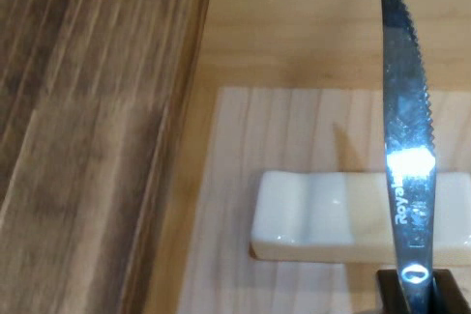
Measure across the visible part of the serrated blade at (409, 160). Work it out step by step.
Real size ≈ 1.5 cm
Edges: (385, 161), (435, 159)
Apparent size = √((435 - 385)² + (161 - 159)²) = 50 px
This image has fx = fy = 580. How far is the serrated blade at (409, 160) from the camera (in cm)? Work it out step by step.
Depth = focal length · real size / apparent size = 580 · 1.5 / 50 = 17.4 cm
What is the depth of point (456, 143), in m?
0.308
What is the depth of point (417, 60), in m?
0.175
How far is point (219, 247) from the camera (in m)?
0.301
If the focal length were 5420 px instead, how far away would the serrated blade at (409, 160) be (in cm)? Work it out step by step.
Depth = focal length · real size / apparent size = 5420 · 1.5 / 50 = 162.6 cm
